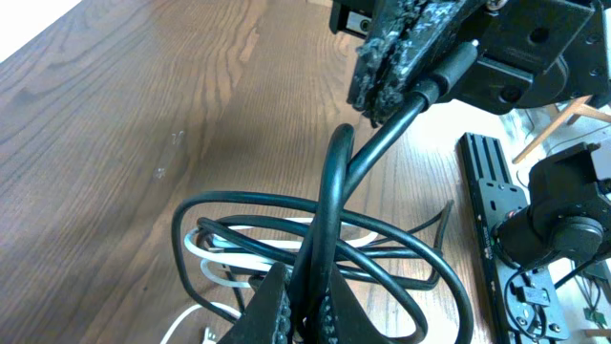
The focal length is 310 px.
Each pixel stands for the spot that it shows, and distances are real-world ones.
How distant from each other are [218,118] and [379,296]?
1.102ft

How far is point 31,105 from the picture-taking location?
43.2cm

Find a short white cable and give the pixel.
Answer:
(234,257)

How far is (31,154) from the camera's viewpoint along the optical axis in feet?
1.274

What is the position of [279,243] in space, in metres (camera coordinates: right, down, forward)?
(-0.034, 0.084, 0.367)

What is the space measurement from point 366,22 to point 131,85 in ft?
1.478

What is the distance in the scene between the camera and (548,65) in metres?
0.133

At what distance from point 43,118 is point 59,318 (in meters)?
0.282

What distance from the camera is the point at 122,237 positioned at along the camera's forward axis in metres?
0.345

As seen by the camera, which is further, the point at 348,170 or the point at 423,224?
the point at 423,224

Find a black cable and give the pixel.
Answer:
(328, 206)

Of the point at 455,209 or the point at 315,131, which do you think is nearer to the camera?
the point at 455,209

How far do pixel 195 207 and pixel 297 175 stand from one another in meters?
0.140

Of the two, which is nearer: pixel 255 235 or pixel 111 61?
pixel 255 235

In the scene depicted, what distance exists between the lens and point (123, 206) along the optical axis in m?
0.366

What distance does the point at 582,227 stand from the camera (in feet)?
0.891

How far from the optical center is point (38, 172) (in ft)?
1.230

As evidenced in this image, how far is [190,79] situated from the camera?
513mm

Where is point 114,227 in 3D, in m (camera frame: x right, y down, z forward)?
(-0.220, 0.063, 0.350)
